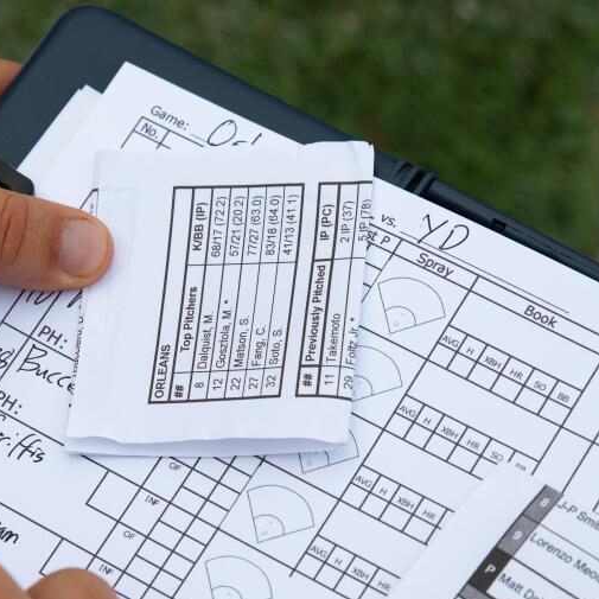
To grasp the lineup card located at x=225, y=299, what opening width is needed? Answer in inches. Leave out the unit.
3.3
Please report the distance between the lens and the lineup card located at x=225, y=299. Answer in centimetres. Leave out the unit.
49.0
